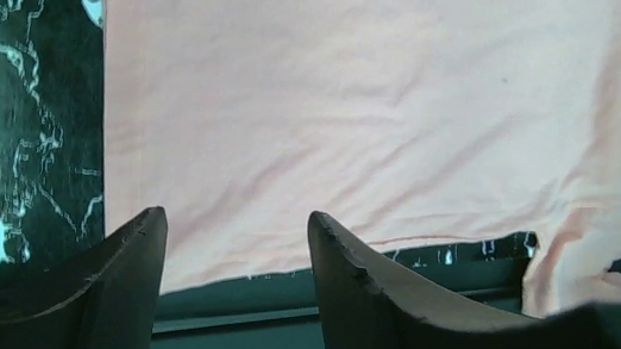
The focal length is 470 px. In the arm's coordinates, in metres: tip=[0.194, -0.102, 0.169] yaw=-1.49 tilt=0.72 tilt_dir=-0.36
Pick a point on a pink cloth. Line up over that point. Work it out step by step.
Pink cloth: at (377, 49)
Going straight down, the gripper lands at: (152, 137)
Gap right in the picture ~ 0.164 m
Gap up in the picture ~ 0.056 m
Picture right, in the arm's axes = (cos(yaw), sin(yaw)) = (cos(-1.49), sin(-1.49)) = (0.081, -0.997)
Picture up, in the arm's axes = (-sin(yaw), cos(yaw)) = (0.997, 0.081)
Move = gap right * picture right + gap up * picture up = 0.164 * (0.081, -0.997) + 0.056 * (0.997, 0.081) = (0.069, -0.159) m
New position = tip + move = (0.194, -0.102) + (0.069, -0.159) = (0.263, -0.261) m
Distance to move = sqrt(0.069**2 + (-0.159)**2) = 0.173 m
Lined up to begin with (within 0.02 m)? 0.173 >= 0.02, so no
